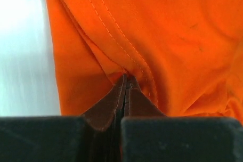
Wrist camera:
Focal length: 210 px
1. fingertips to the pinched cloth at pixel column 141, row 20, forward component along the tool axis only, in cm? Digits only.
2.6
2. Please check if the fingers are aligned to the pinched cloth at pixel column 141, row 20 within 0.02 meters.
no
